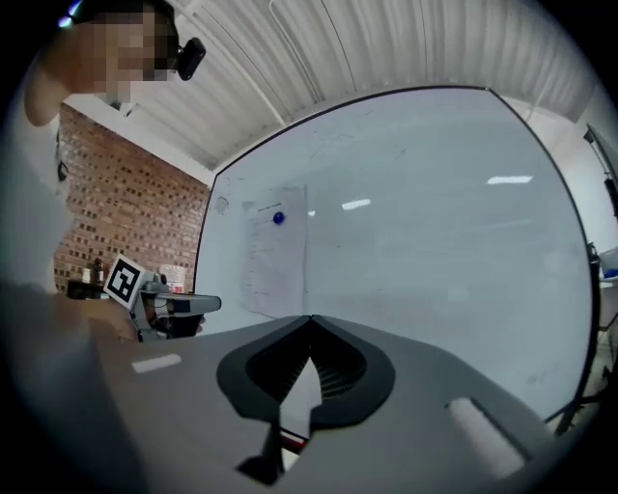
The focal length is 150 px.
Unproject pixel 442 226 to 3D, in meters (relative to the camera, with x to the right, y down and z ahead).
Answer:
(0.202, -0.028, 0.176)

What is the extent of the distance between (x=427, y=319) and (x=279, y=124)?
1.945 meters

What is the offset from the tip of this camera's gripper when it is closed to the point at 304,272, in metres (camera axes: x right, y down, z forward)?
(-0.003, 0.000, 0.166)

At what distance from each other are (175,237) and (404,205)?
2190 mm

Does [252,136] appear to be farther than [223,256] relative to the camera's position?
Yes

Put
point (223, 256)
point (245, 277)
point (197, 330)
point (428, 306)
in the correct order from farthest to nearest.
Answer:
point (223, 256)
point (245, 277)
point (197, 330)
point (428, 306)

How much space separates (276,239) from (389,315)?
0.266m

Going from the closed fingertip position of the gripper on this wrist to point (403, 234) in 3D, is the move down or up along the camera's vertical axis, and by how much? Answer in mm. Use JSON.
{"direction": "up", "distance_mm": 69}

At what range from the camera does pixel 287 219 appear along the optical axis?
0.326 metres

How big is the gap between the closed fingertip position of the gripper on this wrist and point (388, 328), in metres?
0.160

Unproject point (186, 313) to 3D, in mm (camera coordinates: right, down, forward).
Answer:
(-201, 111, 183)

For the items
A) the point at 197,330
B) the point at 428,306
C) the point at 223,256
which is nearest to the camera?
the point at 428,306

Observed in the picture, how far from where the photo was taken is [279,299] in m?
0.286

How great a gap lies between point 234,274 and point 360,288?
333 millimetres

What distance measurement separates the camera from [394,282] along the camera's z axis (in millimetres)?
196

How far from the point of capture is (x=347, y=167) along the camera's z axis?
0.282 meters

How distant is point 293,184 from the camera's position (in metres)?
0.345

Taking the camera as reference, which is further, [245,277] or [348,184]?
[245,277]

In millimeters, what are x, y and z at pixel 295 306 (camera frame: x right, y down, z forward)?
(-27, 117, 264)

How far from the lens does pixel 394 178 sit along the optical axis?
229mm

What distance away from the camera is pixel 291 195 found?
1.111 feet

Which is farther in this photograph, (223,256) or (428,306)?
(223,256)

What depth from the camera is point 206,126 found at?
1.200m

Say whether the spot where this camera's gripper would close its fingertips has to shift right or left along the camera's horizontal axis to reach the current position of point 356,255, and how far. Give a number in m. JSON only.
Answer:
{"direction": "right", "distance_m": 0.084}

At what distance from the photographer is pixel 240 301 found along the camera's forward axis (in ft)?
1.119

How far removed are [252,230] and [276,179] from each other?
0.508 feet

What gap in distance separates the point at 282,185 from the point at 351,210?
20.4 centimetres
